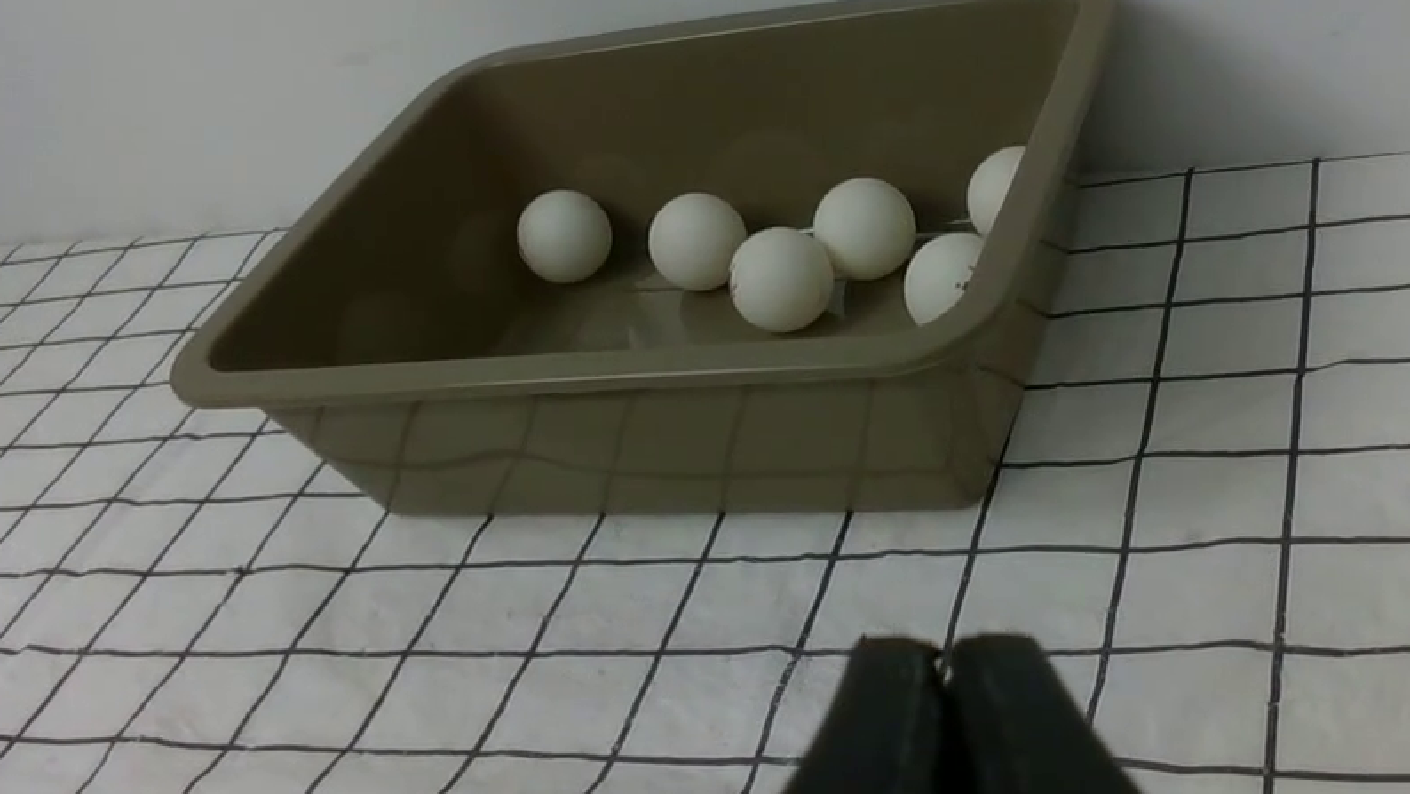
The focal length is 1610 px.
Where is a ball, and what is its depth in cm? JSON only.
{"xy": [862, 224], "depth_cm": 61.0}
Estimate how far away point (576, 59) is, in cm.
66.0
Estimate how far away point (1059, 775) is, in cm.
9.3
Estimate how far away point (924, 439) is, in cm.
48.5
